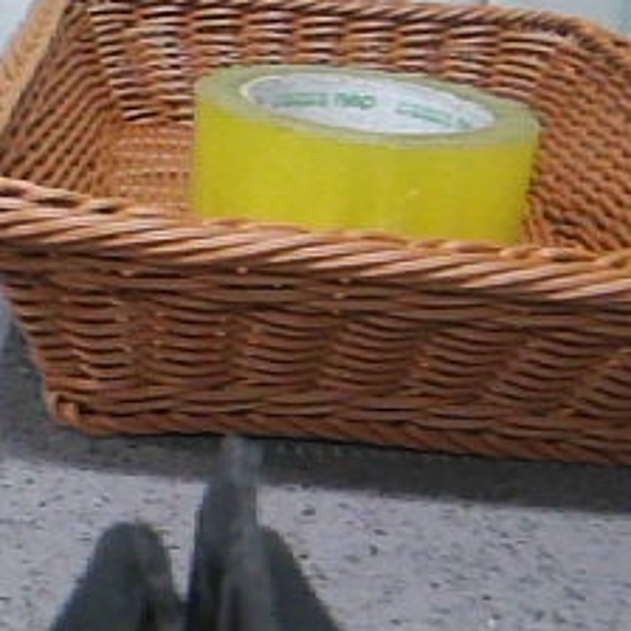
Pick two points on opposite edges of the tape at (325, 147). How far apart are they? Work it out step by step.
Real span ~ 10.3 cm
Edges: (195, 135), (529, 165)
Span in the image = sqrt((529 - 195)**2 + (165 - 135)**2) = 335 px
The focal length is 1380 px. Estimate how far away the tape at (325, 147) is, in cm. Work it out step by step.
Depth = focal length * real span / span in the image = 1380 * 10.3 / 335 = 42.4 cm
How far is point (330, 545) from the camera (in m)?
0.313
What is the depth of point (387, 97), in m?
0.487
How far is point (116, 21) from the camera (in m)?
0.600
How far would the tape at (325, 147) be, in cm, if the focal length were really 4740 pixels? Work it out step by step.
Depth = focal length * real span / span in the image = 4740 * 10.3 / 335 = 145.7 cm
